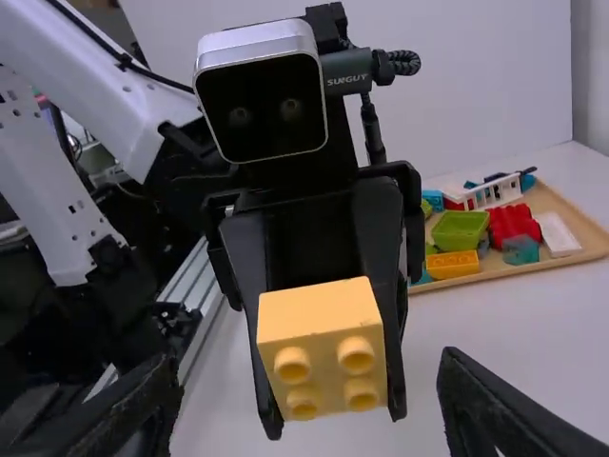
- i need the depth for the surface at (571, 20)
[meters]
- 0.656 meters
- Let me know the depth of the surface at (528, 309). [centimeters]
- 40.8 centimeters
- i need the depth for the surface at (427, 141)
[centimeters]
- 76.7 centimeters
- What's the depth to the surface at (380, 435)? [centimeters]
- 33.7 centimeters
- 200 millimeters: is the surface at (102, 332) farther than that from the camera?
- yes
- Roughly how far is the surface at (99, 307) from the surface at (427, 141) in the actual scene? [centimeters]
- 66.0 centimeters
